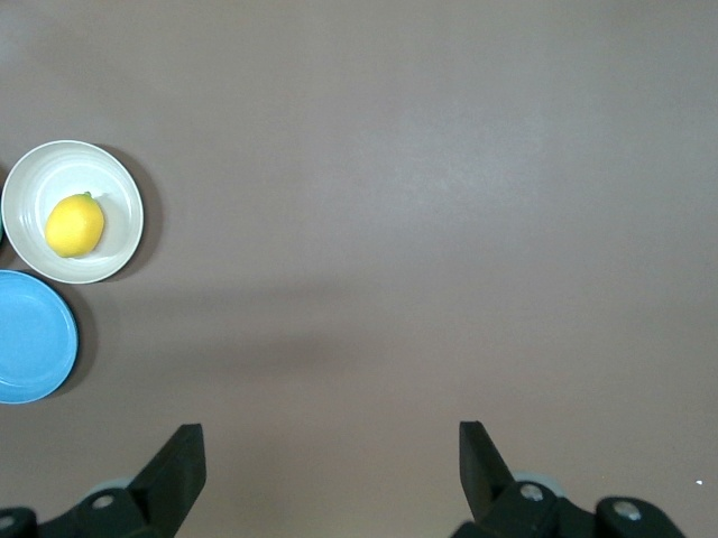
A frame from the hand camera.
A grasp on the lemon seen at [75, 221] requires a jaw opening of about 8 centimeters.
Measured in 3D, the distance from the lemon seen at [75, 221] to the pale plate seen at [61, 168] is 10 centimeters.
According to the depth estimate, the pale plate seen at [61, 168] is 60 centimeters from the camera.
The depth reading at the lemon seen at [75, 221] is 56 centimeters.
